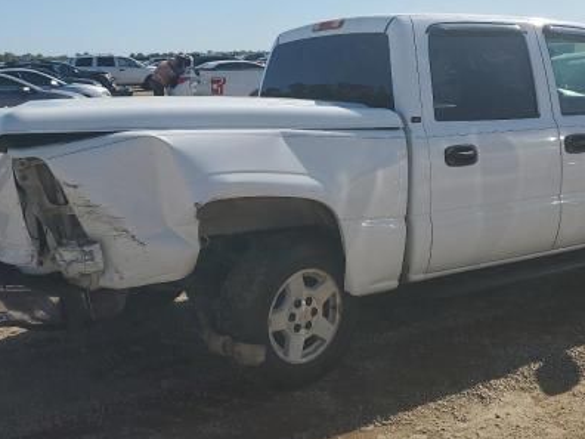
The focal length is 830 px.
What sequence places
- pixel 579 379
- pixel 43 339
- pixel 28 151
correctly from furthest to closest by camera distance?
pixel 43 339 > pixel 579 379 > pixel 28 151

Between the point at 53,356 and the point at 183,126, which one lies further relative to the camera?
the point at 53,356

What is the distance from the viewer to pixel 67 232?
153 inches

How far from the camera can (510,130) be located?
492cm

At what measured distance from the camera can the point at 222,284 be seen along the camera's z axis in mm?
4361

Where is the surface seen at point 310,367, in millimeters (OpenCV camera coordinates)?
(99, 781, 4400)

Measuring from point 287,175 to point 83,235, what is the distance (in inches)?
38.8

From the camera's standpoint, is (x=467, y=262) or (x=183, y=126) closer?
(x=183, y=126)

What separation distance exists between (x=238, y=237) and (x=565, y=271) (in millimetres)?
2283

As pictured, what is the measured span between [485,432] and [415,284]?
1219mm

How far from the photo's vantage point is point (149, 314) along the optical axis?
5.53 metres

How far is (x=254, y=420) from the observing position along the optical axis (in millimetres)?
4128

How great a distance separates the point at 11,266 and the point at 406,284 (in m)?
2.19

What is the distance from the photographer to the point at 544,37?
5258 millimetres

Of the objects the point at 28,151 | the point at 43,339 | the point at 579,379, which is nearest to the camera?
the point at 28,151

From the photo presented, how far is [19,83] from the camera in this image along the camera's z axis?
1945 centimetres

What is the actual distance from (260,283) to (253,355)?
1.19ft

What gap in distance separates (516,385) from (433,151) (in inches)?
53.2

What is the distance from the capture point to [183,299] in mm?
6135

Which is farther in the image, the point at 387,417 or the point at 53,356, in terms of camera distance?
the point at 53,356

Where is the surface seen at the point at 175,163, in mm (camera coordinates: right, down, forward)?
(-517, -248, 3733)

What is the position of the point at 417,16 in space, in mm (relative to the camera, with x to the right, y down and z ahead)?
(729, -1181, 4830)

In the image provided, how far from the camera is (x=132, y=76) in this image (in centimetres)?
4123
